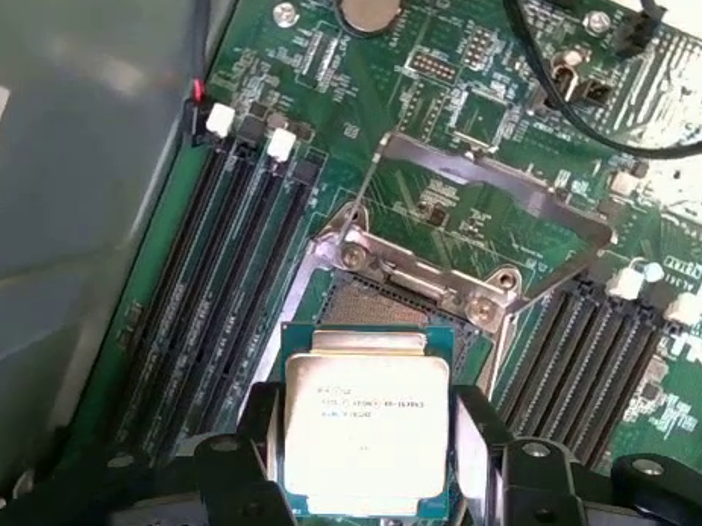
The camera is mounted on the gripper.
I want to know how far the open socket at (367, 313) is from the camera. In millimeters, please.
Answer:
Estimated at 202 mm.
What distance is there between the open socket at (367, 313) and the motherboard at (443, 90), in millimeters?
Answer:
Around 79 mm.
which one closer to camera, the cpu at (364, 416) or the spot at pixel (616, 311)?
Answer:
The cpu at (364, 416), it seems.
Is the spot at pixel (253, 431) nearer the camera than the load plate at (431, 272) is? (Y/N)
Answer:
Y
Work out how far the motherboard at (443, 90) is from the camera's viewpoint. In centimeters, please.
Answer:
Somewhere near 19.8 cm.
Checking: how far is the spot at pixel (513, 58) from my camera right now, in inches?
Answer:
7.7 in or so.
